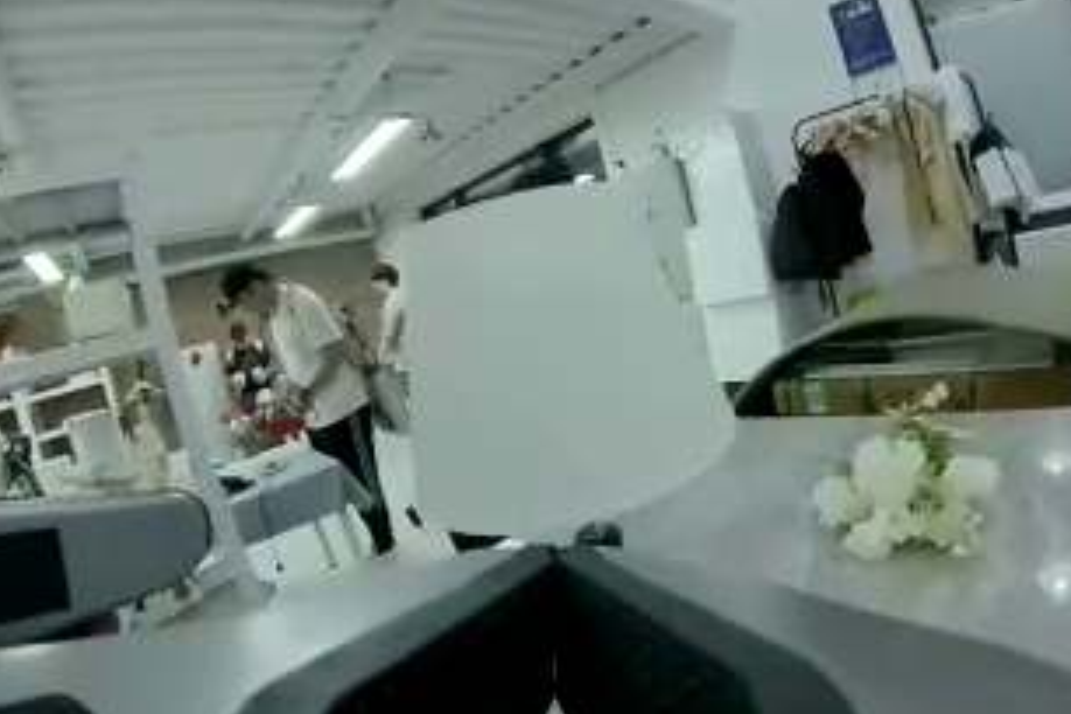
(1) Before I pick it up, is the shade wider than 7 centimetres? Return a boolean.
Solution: true
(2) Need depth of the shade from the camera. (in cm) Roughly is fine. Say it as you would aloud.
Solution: twenty-seven centimetres
